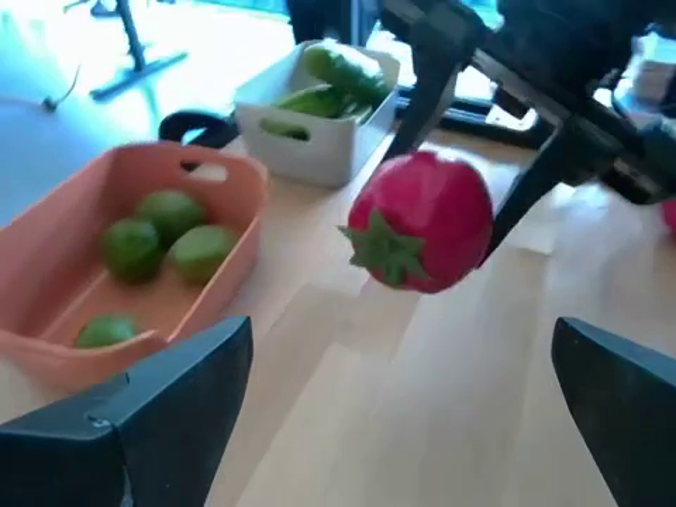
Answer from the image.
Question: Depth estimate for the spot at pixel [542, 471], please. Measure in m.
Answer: 0.266 meters

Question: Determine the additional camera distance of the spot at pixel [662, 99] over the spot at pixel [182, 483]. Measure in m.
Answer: 0.632 meters

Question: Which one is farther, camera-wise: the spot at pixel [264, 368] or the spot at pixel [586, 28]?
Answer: the spot at pixel [264, 368]

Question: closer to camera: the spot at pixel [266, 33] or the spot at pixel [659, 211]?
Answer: the spot at pixel [659, 211]

